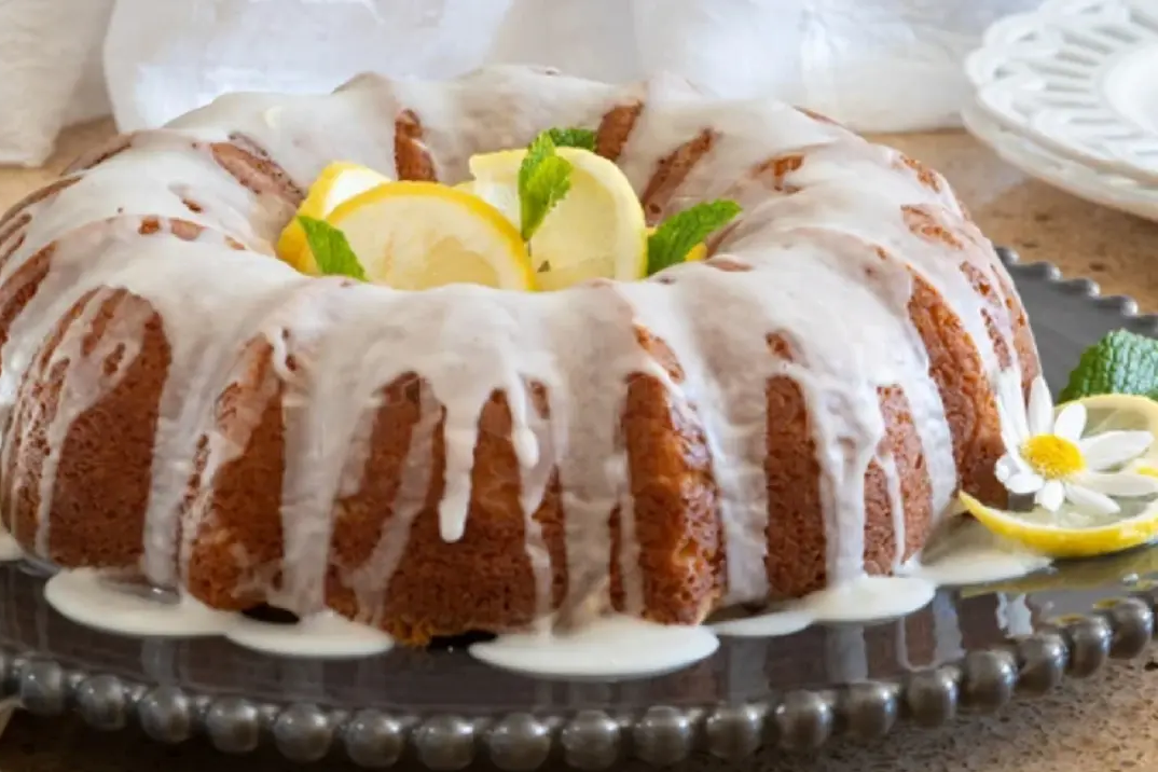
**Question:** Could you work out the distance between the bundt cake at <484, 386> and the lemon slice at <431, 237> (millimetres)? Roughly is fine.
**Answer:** Straight line: 72 millimetres.

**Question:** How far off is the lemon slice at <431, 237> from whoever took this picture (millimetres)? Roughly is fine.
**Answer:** Estimated at 734 millimetres.

